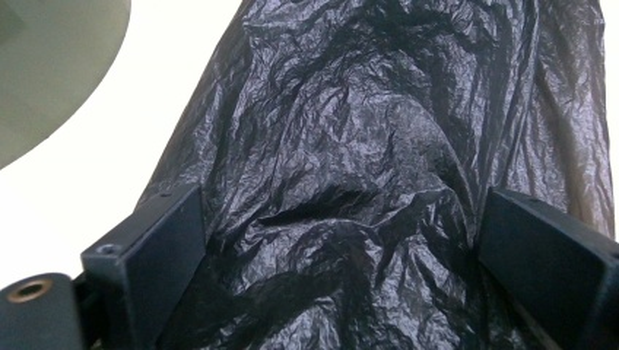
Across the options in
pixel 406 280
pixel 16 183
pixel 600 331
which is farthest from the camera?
pixel 16 183

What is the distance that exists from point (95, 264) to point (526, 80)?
0.137 m

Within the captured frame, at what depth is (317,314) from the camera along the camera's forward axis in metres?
0.081

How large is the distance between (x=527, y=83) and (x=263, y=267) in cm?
11.0

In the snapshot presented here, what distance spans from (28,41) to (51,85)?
1.5 centimetres

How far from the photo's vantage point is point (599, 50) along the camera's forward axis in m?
0.116

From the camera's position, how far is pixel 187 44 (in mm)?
131

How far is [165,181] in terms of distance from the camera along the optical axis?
0.094 meters

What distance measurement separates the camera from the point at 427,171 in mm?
99

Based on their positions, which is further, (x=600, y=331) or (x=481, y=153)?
(x=481, y=153)

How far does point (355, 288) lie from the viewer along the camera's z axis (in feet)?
0.279

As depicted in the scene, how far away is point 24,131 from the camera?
107 mm

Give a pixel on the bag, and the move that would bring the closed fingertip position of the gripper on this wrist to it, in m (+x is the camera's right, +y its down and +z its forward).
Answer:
[364, 146], offset (0.009, -0.016, -0.009)

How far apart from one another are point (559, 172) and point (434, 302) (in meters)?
0.057

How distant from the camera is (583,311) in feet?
0.204

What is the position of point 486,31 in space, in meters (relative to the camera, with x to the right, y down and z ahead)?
(0.070, -0.056, 0.124)

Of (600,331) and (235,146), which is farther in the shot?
(235,146)

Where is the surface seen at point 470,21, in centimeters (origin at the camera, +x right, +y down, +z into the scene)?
(6.5, -6.1, 12.6)
